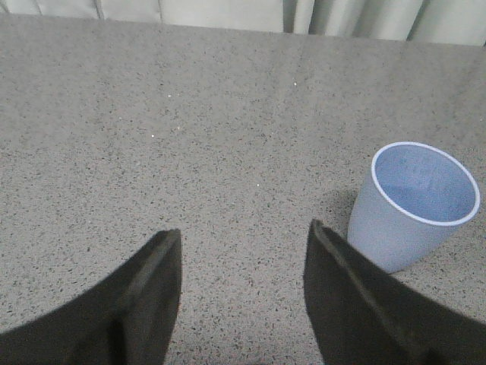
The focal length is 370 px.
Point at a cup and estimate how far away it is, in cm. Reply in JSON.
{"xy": [418, 194], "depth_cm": 32.7}
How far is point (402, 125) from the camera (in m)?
0.479
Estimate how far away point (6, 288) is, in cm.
30.0
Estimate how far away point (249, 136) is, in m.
0.440
